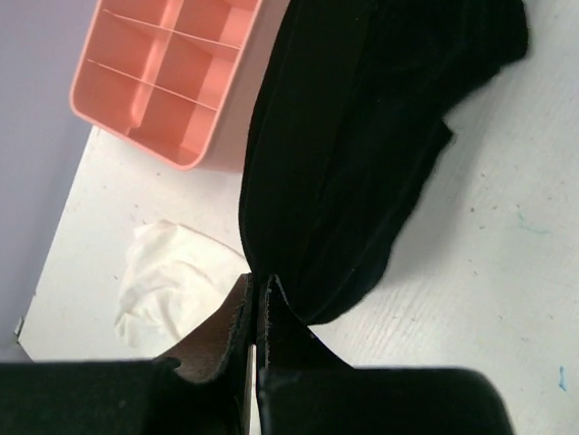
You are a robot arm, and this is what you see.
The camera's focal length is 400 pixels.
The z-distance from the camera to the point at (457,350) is 0.32 metres.
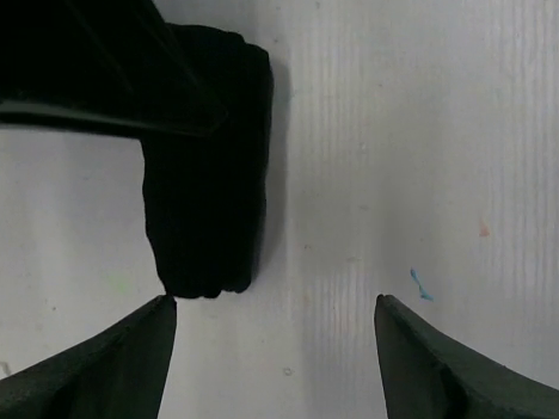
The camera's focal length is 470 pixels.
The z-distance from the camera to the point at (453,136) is 0.19 metres.
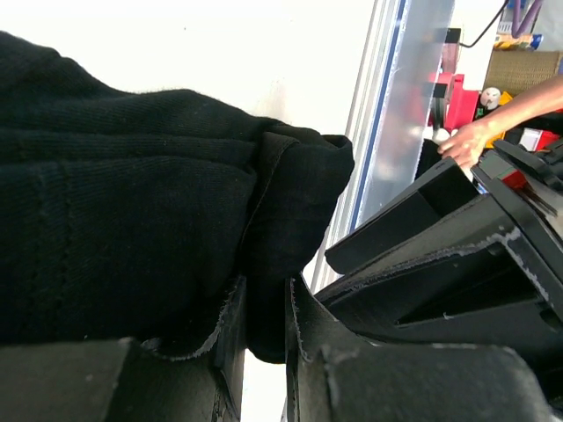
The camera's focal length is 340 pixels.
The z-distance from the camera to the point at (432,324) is 0.12 metres.
